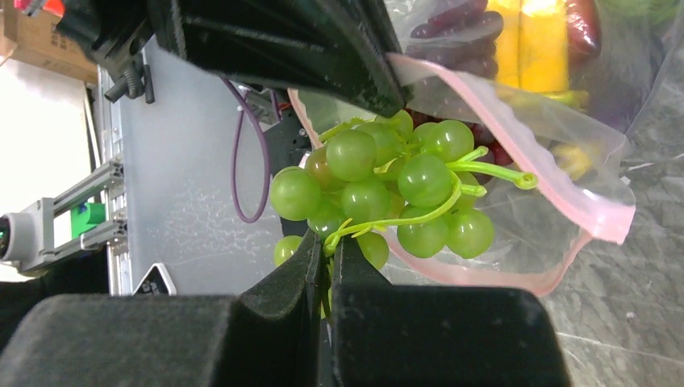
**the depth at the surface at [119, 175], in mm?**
706

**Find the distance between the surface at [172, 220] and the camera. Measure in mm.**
607

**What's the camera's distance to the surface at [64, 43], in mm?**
2247

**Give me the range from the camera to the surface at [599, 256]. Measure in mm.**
300

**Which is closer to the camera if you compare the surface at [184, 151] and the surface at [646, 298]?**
surface at [646, 298]

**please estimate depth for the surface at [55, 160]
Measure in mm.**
2310

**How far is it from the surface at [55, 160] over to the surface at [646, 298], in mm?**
3007

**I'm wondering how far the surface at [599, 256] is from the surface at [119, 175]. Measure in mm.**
799

